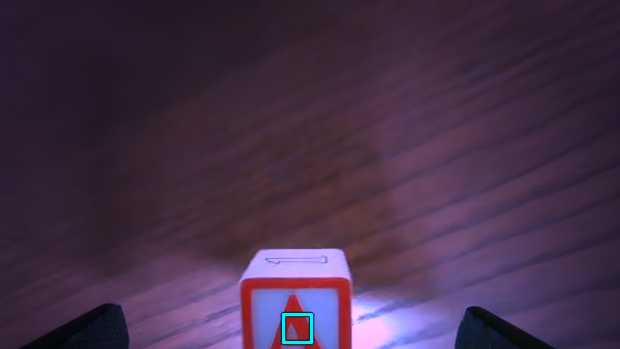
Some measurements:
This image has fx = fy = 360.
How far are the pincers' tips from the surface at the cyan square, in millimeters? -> The surface at the cyan square is 4 mm away.
